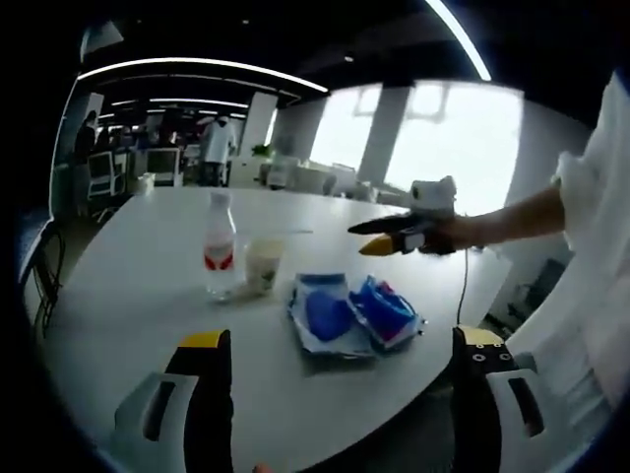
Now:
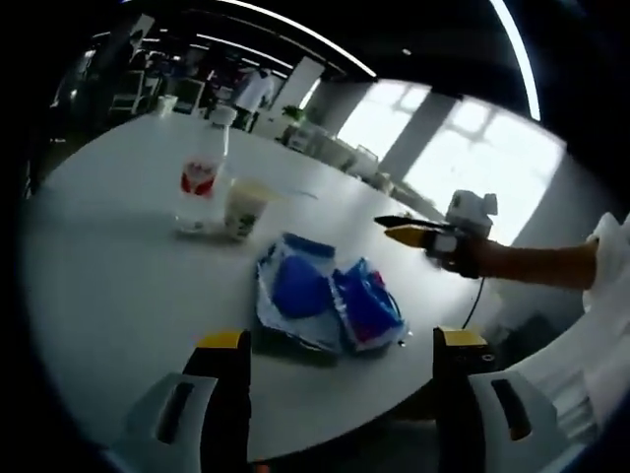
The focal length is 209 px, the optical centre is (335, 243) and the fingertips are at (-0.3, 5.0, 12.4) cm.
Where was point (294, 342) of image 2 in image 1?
[336, 357]
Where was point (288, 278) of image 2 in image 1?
[316, 311]
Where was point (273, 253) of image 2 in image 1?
[296, 295]
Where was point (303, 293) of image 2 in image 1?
[331, 318]
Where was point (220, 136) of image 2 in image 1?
[227, 218]
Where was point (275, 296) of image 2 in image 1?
[311, 328]
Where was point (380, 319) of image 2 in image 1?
[397, 320]
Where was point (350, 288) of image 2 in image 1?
[366, 303]
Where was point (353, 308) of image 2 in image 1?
[373, 319]
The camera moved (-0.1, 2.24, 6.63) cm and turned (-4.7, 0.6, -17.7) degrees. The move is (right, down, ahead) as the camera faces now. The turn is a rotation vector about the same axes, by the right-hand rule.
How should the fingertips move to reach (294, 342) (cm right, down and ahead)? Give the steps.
Match in image 1: (336, 357)
Lens distortion: too large to triangulate
Estimated depth ≈ 21.6 cm
Right of the camera ≈ -4.7 cm
Down from the camera ≈ 11.3 cm
Offset = (right, down, depth) − fingertips = (-4.7, 11.3, 21.6) − (-0.3, 5.0, 12.4) = (-4.4, 6.3, 9.2) cm
Between the fingers? no
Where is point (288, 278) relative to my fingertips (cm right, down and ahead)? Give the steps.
Match in image 1: (316, 311)
Lens distortion: small
Corrected for the turn = (316, 311) rotated by (4.7, -0.6, 17.7) degrees = (297, 284)
Disparity in x = 297 − 288 = 9 px, too small to triangulate
Estimated depth ≈ 28.1 cm
Right of the camera = (x − centre x) × depth / focal length = (288 − 335) × 28.1 / 209 = -6.3 cm
Down from the camera = (y − centre y) × depth / focal length = (278 − 243) × 28.1 / 209 = 4.7 cm
Offset = (right, down, depth) − fingertips = (-6.3, 4.7, 28.1) − (-0.3, 5.0, 12.4) = (-6.0, -0.3, 15.7) cm
Between the fingers? no
